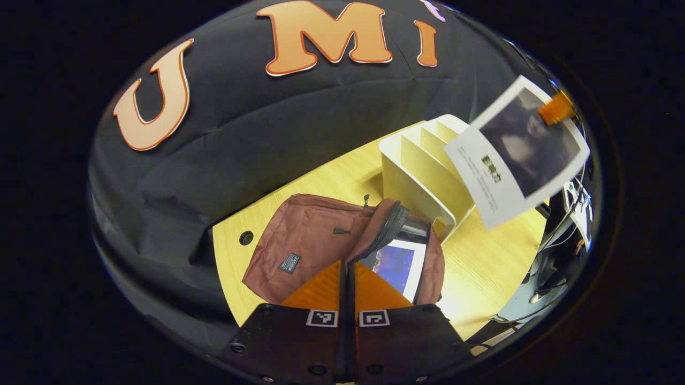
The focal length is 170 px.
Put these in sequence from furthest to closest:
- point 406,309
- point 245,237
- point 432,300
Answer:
1. point 245,237
2. point 432,300
3. point 406,309

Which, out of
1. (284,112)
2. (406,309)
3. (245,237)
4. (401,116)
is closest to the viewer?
(406,309)

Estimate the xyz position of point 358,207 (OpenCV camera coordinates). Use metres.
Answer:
(0.037, 0.027, 0.375)

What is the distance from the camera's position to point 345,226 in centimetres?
36.7

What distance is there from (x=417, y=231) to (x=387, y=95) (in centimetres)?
52.0

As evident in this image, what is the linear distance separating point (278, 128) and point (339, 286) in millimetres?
437

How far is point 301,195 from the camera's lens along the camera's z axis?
39.0 centimetres

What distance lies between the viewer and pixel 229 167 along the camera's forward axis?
399 mm

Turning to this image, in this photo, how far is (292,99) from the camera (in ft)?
1.154

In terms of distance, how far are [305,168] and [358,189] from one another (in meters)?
0.204

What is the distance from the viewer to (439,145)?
0.382m

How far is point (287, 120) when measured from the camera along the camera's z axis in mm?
392

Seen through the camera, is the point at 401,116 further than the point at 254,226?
Yes

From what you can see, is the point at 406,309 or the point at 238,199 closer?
the point at 406,309

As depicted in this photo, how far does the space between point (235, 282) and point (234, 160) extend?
39.8 centimetres

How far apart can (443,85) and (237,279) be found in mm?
1272

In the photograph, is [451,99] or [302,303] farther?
[451,99]

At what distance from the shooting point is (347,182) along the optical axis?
1.866 feet

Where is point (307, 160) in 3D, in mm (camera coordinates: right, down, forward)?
(-114, -137, 560)

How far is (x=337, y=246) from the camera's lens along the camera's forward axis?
350 mm

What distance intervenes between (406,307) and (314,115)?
49.6cm

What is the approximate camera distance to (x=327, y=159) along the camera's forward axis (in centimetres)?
61.1

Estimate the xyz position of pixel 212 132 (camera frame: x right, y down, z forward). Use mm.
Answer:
(-307, -173, 294)
